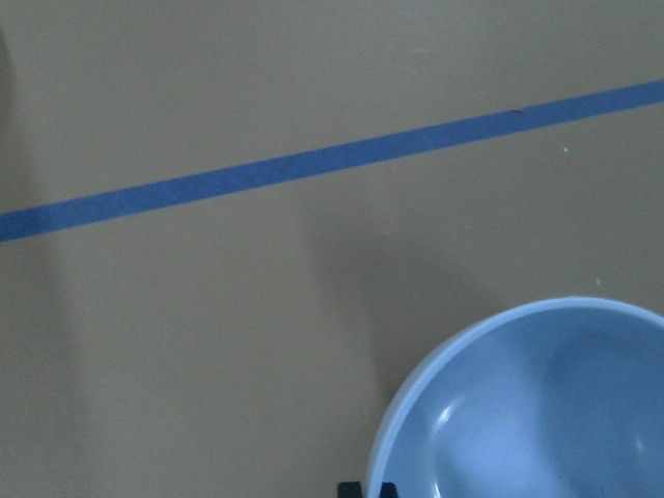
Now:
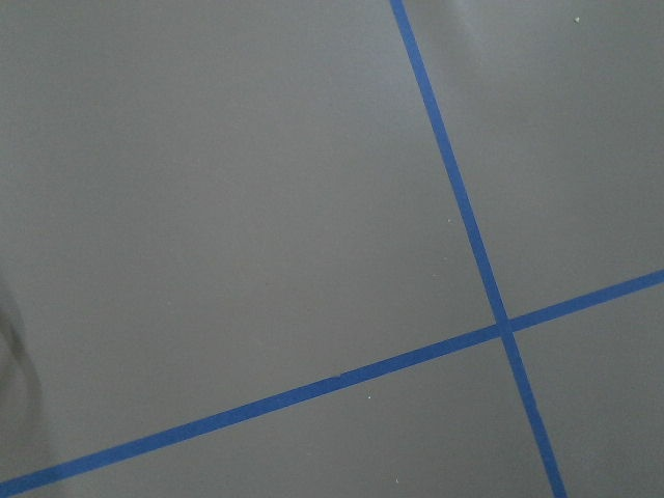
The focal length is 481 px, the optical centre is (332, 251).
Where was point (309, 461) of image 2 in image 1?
[467, 240]
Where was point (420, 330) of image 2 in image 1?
[641, 57]
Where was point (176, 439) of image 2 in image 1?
[255, 183]
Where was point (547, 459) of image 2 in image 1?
out of view
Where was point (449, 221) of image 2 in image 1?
out of view
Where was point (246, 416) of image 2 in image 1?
[370, 158]
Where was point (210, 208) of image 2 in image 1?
out of view
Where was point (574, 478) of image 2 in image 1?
out of view
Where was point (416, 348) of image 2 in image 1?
[633, 84]
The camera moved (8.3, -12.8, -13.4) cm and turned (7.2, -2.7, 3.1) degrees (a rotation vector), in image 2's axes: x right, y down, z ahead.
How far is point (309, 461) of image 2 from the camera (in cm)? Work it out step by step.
In image 1: (467, 240)
Lens distortion: small
Corrected for the turn = (467, 240) rotated by (-7.2, 2.7, -3.1) degrees = (493, 293)
Parallax in x = 493 - 309 = 184 px
Pixels from centre = 493 - 332 = 161 px
Depth = (focal length × move right - pixels from centre × move ahead) / parallax = (481 × 8.3 - 161 × (-13.4)) / 184 = (3992.3 - (-2157.4)) / 184 = 6149.7 / 184 = 33.4 cm
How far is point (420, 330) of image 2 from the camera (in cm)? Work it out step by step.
In image 1: (641, 57)
Lens distortion: small
Corrected for the turn = (641, 57) rotated by (-7.2, 2.7, -3.1) degrees = (650, 103)
Parallax in x = 650 - 420 = 230 px
Pixels from centre = 650 - 332 = 318 px
Depth = (focal length × move right - pixels from centre × move ahead) / parallax = (481 × 8.3 - 318 × (-13.4)) / 230 = (3992.3 - (-4261.2)) / 230 = 8253.5 / 230 = 35.9 cm
